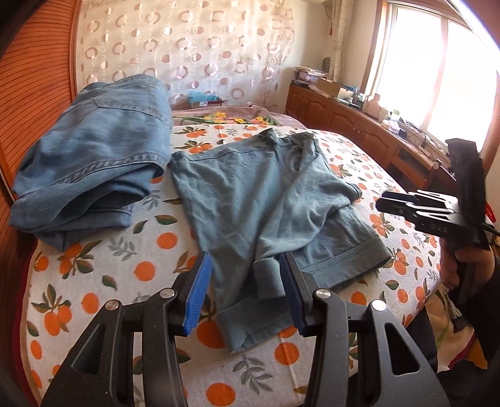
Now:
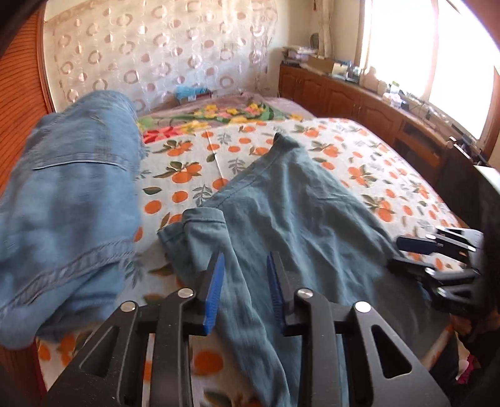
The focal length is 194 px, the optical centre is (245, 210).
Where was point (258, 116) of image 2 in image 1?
hidden
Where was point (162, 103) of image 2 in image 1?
[175, 104]
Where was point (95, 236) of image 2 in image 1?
[147, 147]
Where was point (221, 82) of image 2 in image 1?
[233, 93]
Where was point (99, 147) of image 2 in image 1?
[151, 107]
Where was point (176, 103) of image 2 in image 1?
[187, 106]
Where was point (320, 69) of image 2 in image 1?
[326, 92]
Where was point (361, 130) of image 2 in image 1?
[347, 142]
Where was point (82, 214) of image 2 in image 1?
[140, 135]
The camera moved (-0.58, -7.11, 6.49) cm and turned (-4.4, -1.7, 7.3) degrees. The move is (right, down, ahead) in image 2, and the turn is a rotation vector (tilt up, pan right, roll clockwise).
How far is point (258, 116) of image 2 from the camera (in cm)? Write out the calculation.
Same point in image 1: hidden, so can't triangulate
Depth by eye ≈ 104.3 cm
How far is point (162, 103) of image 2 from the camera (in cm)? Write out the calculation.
Same point in image 1: (175, 104)
Lens distortion: too large to triangulate
Depth by eye ≈ 157.9 cm
